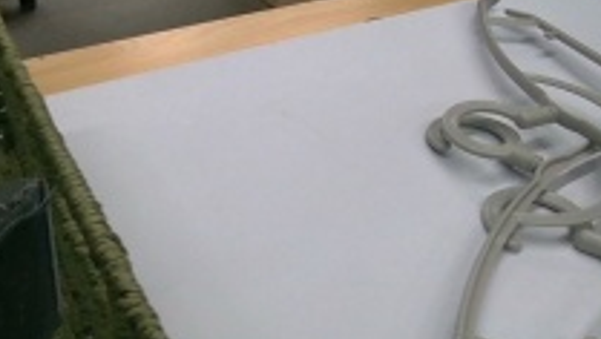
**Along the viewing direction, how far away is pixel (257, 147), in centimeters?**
About 41.9 cm

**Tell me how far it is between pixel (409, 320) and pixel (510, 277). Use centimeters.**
About 7.0 cm

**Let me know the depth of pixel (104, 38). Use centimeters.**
About 170.0 cm

